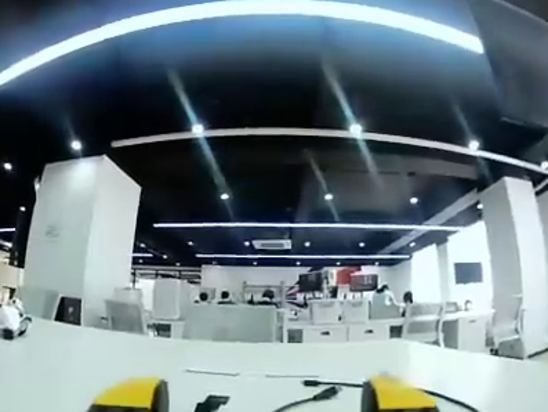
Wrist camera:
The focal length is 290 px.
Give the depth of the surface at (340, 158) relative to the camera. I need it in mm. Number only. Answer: 3700
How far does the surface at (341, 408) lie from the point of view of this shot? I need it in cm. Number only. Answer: 33.0
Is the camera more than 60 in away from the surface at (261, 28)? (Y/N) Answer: Y
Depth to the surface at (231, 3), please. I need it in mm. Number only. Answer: 1423
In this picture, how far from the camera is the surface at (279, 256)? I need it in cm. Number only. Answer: 544.3
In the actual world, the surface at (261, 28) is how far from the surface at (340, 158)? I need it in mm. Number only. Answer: 2082
